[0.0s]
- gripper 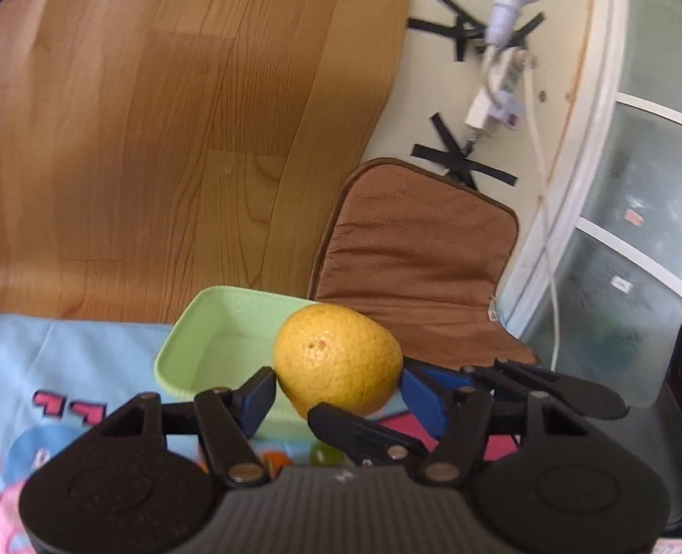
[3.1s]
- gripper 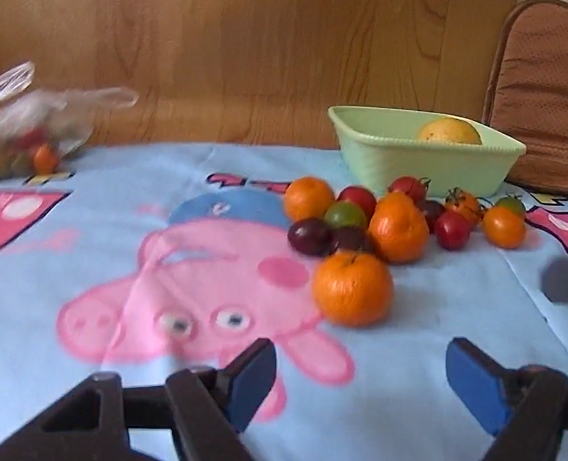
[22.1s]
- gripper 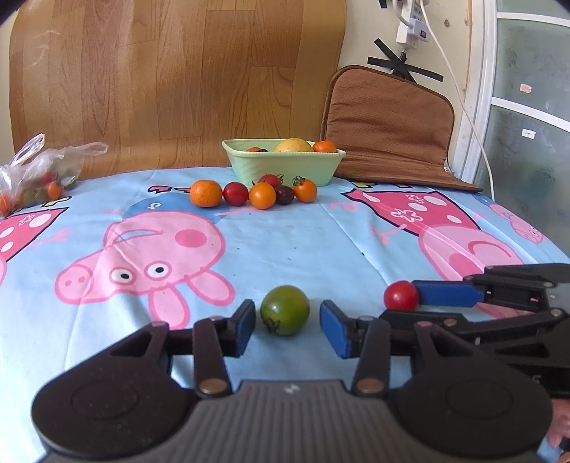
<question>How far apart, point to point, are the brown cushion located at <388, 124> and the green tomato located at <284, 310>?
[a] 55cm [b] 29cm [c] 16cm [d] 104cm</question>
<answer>a</answer>
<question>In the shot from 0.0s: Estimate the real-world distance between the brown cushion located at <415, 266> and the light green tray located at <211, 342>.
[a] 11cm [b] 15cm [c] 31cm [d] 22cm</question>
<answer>c</answer>
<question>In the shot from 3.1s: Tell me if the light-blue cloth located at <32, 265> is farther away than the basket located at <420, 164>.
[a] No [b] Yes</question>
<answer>a</answer>
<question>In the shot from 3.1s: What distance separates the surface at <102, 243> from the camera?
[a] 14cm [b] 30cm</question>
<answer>b</answer>
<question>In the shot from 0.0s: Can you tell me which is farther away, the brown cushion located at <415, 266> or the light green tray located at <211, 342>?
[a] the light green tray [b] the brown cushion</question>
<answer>b</answer>
